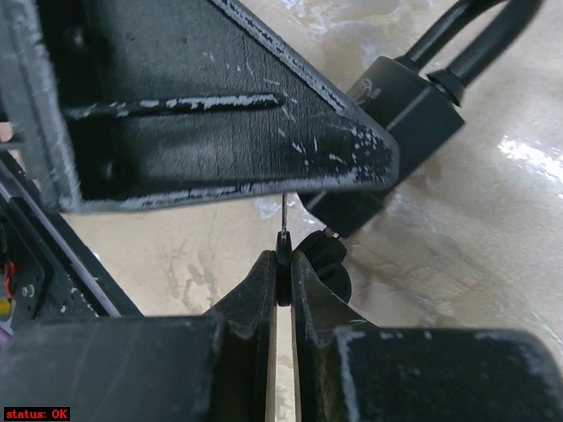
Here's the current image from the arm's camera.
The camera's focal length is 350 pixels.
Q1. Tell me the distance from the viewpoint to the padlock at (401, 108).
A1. 3.6 inches

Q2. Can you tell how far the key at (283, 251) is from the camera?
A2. 5.3 inches

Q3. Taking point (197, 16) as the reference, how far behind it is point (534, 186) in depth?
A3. 2.4 inches

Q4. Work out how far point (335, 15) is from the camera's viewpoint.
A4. 7.5 inches

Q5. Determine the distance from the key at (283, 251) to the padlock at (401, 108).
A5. 2.7 inches

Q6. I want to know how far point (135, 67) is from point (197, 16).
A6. 0.8 inches

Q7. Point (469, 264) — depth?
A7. 6.1 inches

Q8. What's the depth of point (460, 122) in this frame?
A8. 3.6 inches

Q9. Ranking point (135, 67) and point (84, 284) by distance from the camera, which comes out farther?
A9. point (84, 284)

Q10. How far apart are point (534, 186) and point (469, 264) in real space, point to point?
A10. 1.7 inches

